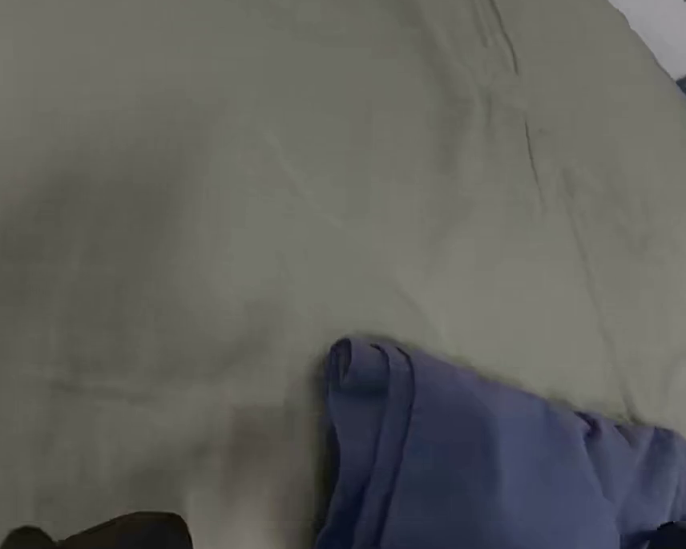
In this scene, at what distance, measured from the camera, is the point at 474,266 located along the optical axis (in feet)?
0.639

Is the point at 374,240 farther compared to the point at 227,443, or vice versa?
the point at 374,240

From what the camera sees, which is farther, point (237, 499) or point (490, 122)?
point (490, 122)

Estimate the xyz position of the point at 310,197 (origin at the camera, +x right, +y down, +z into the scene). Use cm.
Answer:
(-1.2, -2.7, 16.0)

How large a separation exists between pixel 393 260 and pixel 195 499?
0.107 meters

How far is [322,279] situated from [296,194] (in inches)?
1.23

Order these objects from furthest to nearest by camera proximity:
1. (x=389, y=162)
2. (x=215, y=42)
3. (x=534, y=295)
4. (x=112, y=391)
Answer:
(x=534, y=295), (x=389, y=162), (x=215, y=42), (x=112, y=391)

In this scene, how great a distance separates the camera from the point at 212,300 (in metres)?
0.130

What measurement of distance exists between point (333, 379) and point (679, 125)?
92.7cm

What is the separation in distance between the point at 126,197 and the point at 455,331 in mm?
128

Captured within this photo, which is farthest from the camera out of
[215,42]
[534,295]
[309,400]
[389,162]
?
[534,295]

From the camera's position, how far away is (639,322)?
0.921 ft

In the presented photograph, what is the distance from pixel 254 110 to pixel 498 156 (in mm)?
140

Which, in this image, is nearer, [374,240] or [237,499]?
[237,499]

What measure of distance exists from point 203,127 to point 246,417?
0.309 feet

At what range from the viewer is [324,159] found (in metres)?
0.169

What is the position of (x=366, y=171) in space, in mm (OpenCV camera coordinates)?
(9, -41, 178)

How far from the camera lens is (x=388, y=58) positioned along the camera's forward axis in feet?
0.694

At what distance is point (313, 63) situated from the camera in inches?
7.20

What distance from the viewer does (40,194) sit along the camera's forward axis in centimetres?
11.2

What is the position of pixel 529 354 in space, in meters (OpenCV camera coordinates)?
(0.087, 0.037, 0.198)

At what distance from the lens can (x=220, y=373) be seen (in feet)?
0.407

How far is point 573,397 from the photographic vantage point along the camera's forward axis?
0.208 metres
